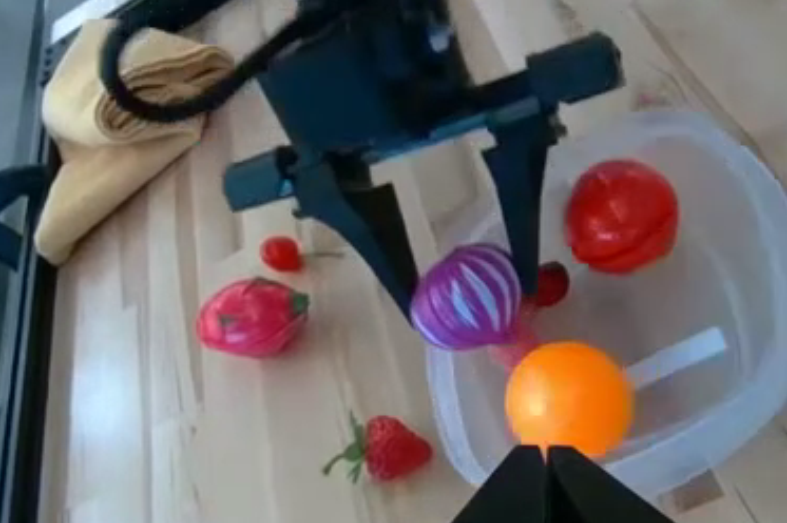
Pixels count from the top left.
Is the purple striped toy onion within 1 cm of the gripper's line of approach? Return a boolean.
False
Please give the three-axis offset from the jaws to the red tomato. (in centimeters)
4.8 cm right / 1.3 cm up / 20.9 cm forward.
Check which is nearer my gripper tips — the pink fruit or the tupperware.
The tupperware.
Given the gripper's current pointing direction, how far ahead of the fingertips is the purple striped toy onion, in centimeters?
17.5 cm.
How much more must the gripper move forward for its fingers to be level with the orange ball, in centimeters?
15.8 cm.
Hey, is the strawberry within 30 cm of your fingertips right now? Return a boolean.
True
Which way is the orange ball from the fingertips, left or right, and how far, in centimeters?
1.9 cm right.
